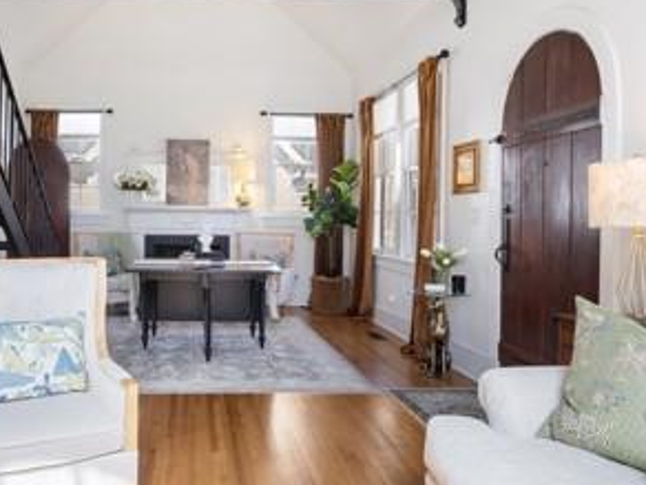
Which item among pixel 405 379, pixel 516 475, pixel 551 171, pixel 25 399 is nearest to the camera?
pixel 516 475

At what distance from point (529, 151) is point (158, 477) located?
2.96 metres

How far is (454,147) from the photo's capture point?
5.15 metres

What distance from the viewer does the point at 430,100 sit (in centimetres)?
540

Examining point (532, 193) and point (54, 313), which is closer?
point (54, 313)

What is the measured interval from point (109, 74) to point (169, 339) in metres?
3.77

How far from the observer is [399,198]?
6725 millimetres

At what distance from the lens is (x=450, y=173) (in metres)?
5.25

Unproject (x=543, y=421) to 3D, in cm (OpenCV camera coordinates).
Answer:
(70, 58, 216)

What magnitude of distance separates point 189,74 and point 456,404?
534 cm

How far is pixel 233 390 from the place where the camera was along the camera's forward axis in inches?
159

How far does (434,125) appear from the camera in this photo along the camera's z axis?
17.6 ft

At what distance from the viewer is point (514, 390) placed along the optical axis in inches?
86.8

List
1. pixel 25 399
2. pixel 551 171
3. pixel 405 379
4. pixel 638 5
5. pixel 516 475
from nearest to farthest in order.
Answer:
1. pixel 516 475
2. pixel 25 399
3. pixel 638 5
4. pixel 551 171
5. pixel 405 379

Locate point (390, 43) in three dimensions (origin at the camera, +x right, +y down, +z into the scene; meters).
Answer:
(0.67, -2.14, 6.57)

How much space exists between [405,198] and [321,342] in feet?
5.96

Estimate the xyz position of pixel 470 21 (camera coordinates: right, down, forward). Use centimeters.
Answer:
(109, -171, 482)

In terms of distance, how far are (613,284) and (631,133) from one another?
743 mm

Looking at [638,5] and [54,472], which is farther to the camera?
[638,5]

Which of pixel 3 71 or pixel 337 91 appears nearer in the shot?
pixel 3 71

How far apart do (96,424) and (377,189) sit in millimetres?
5582

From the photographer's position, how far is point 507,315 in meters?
4.33

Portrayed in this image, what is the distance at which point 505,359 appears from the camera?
4333 mm
